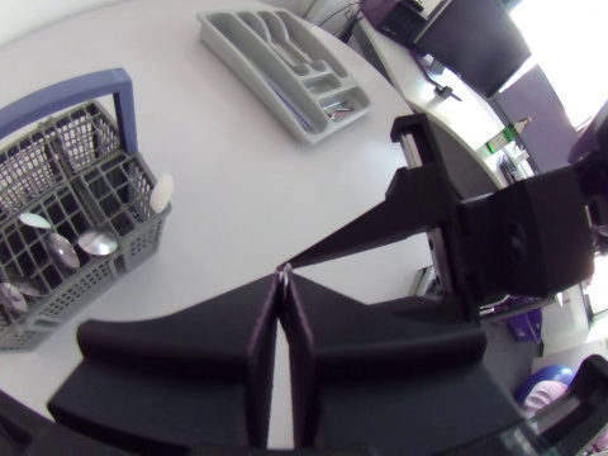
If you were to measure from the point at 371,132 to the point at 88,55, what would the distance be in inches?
24.35

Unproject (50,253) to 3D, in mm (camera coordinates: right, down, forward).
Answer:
(-181, 23, 147)

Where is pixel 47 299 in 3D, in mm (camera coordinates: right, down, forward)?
(-178, 56, 138)

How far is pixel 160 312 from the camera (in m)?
0.283

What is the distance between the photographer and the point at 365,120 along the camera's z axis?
63.5 cm

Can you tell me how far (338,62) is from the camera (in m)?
0.608

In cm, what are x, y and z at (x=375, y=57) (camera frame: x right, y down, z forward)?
(30.0, -67.2, 98.1)

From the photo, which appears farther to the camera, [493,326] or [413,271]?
[493,326]

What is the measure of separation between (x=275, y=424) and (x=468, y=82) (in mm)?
1556

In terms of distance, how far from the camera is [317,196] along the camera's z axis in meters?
0.464

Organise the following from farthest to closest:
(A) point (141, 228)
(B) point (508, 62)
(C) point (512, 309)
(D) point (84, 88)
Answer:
1. (C) point (512, 309)
2. (B) point (508, 62)
3. (A) point (141, 228)
4. (D) point (84, 88)

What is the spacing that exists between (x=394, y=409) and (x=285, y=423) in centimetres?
34.8

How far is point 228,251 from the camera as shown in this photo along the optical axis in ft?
1.159

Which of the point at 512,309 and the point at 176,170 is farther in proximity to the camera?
the point at 512,309

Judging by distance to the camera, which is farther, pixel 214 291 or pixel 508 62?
pixel 508 62

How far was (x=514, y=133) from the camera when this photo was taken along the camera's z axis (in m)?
1.071

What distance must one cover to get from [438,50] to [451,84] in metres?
0.428

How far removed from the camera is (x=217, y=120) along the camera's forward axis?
1.372 ft

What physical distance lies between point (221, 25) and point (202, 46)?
7.0 cm

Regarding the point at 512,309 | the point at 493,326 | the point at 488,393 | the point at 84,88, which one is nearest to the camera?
the point at 488,393

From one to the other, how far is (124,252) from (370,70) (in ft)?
2.804

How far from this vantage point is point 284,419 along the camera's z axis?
304mm

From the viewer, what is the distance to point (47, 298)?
0.138 metres
